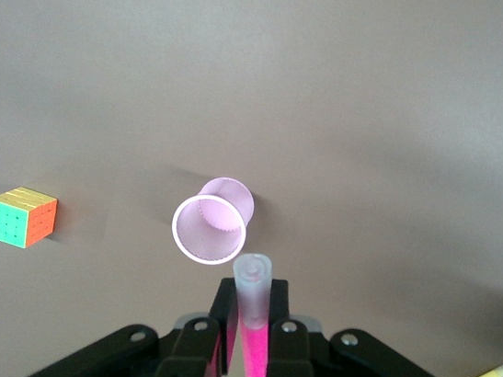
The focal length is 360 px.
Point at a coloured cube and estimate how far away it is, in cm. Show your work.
Position in the image: (22, 218)
Endpoints: (12, 244), (28, 189)
Size in pixels = √((28 - 12)² + (244 - 189)²) = 57 px
True size ≈ 8.4 cm
Distance = focal length · true size / size in pixels = 360 · 8.4 / 57 = 53.1 cm
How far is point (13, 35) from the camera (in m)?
0.49
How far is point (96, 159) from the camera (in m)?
0.52
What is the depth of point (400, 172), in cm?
48.6
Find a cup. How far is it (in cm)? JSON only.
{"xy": [211, 223], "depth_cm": 52.3}
